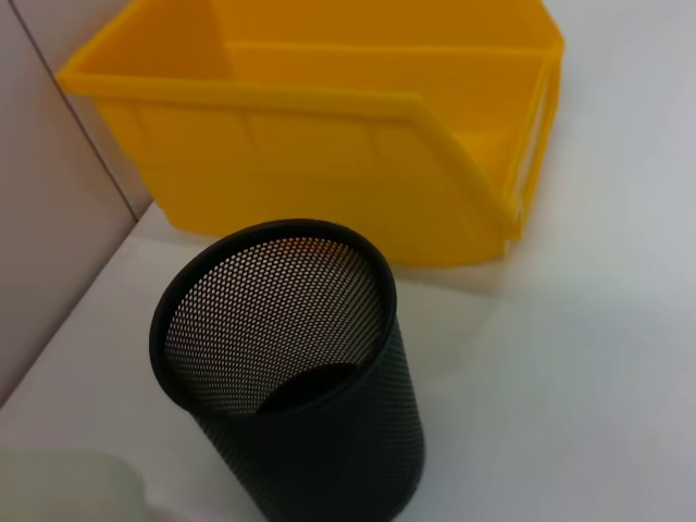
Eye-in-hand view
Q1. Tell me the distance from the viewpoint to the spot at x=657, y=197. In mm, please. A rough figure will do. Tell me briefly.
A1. The spot at x=657, y=197 is at a depth of 362 mm.

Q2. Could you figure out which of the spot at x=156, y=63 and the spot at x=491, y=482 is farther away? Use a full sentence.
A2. Between the spot at x=156, y=63 and the spot at x=491, y=482, the more distant from the lens is the spot at x=156, y=63.

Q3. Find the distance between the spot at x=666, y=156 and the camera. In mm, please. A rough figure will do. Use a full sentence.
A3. The spot at x=666, y=156 has a depth from the camera of 382 mm.

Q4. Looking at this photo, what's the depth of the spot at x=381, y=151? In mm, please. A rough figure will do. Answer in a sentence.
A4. The distance from the camera to the spot at x=381, y=151 comes out to 286 mm.

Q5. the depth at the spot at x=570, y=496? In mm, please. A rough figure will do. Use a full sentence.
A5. The estimated depth of the spot at x=570, y=496 from the camera is 264 mm.

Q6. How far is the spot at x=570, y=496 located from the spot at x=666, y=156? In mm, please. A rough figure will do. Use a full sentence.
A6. The vector from the spot at x=570, y=496 to the spot at x=666, y=156 has a length of 216 mm.

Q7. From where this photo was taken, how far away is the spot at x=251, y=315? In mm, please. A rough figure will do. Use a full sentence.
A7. Measured from the camera, the spot at x=251, y=315 is 271 mm away.

